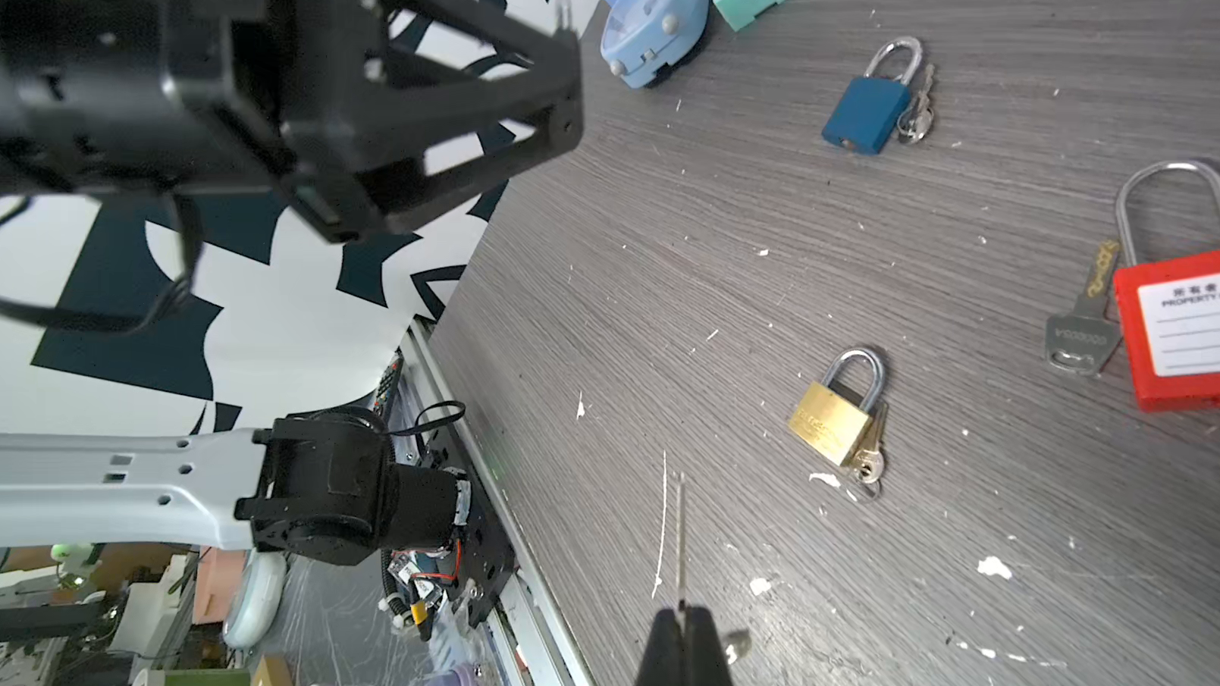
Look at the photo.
Prompt: Which is further into the scene, the red padlock at 1213,339 or the blue padlock at 875,98? Answer in JSON.
Response: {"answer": "blue padlock"}

Prompt: Give me the width of the brass padlock at 829,424, please. I need it in metres. Answer in JSON.
Response: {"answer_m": 0.031}

Prompt: How long is the brass padlock at 829,424 in actual size in metres? Answer in JSON.
Response: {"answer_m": 0.053}

